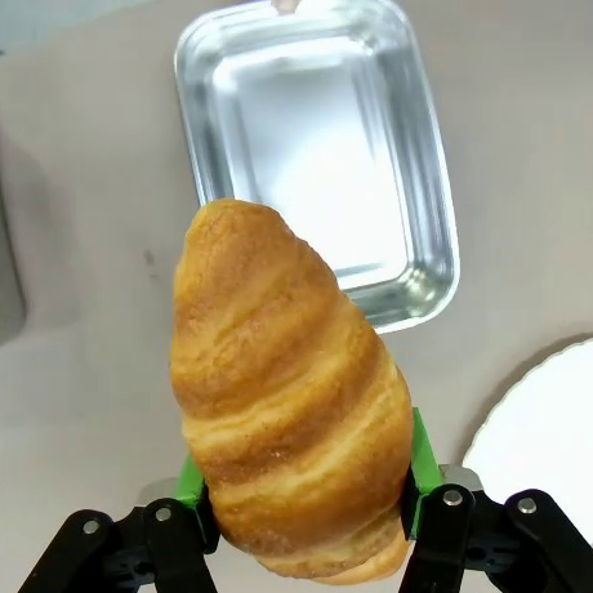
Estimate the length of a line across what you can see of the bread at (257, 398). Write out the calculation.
True span ≈ 5.4 cm
Opposite edges: (183, 416), (394, 367)
Span in the image = √((394 − 183)² + (416 − 367)²) = 217 px
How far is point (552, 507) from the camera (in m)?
0.09
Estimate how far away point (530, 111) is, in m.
0.28
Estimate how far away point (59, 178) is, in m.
0.29
